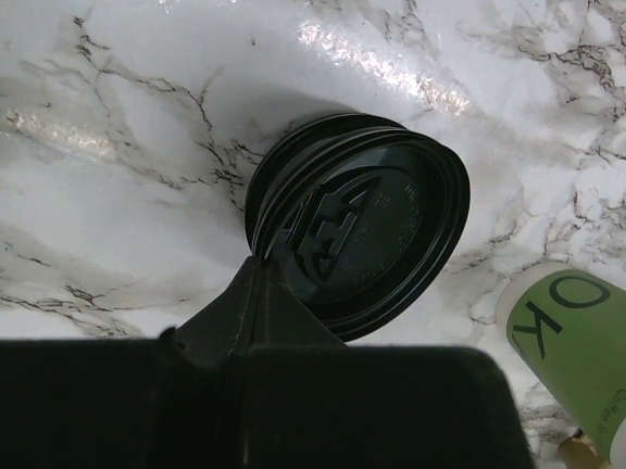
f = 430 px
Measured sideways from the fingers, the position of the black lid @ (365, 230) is 4.2 centimeters to the right.
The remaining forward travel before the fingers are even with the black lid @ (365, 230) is 2.9 centimeters.
